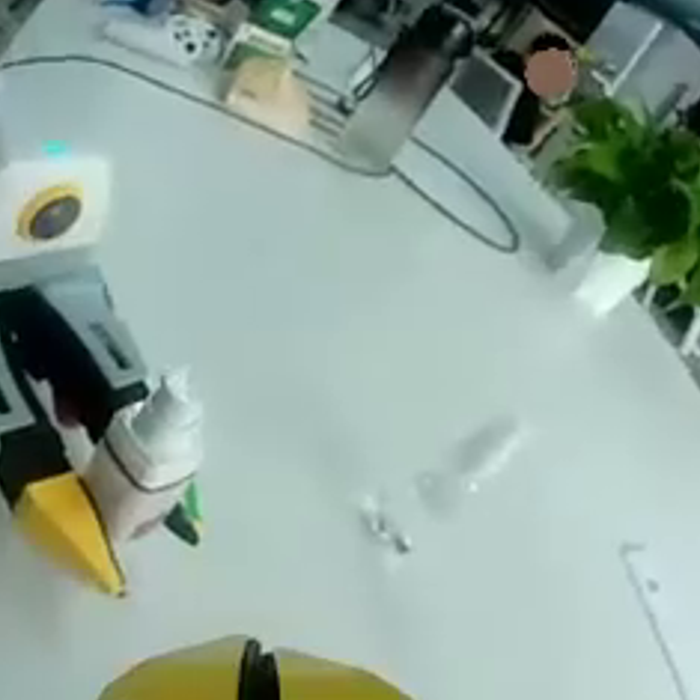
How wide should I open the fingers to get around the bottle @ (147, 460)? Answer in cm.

3.0 centimetres

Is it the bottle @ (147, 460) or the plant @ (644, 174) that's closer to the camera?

the bottle

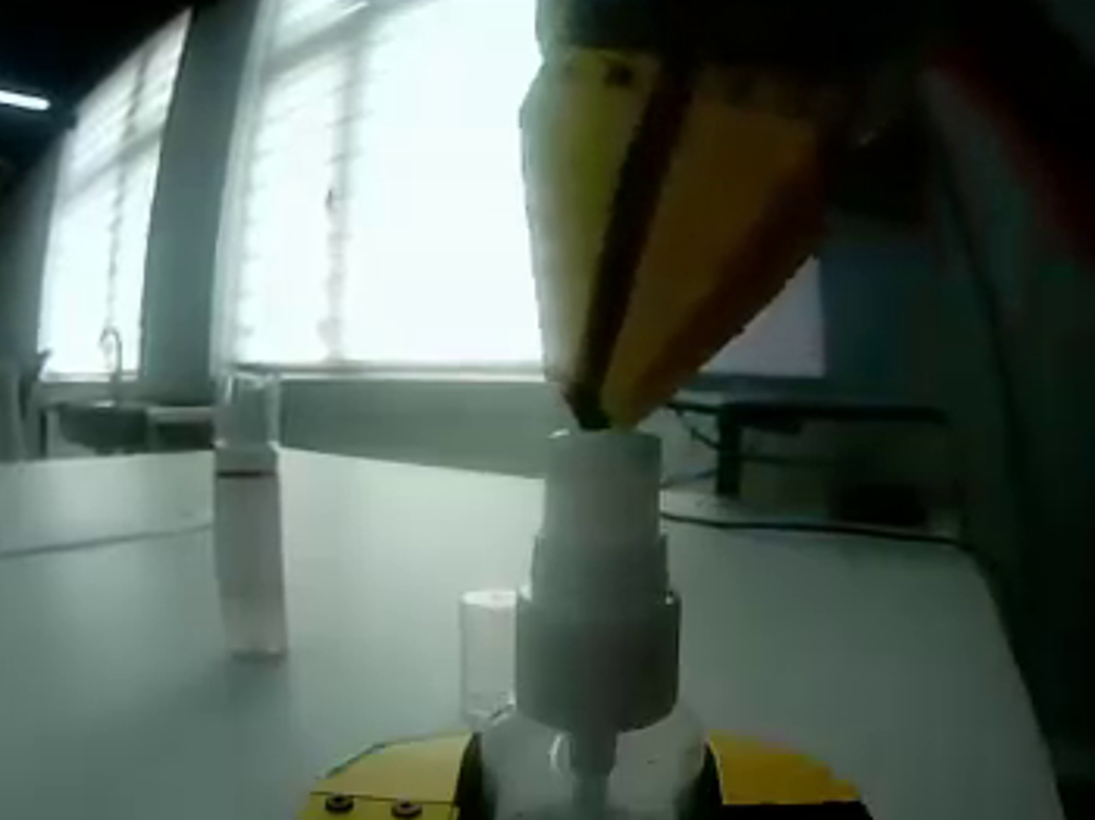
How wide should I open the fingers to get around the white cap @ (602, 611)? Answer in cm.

2.0 centimetres

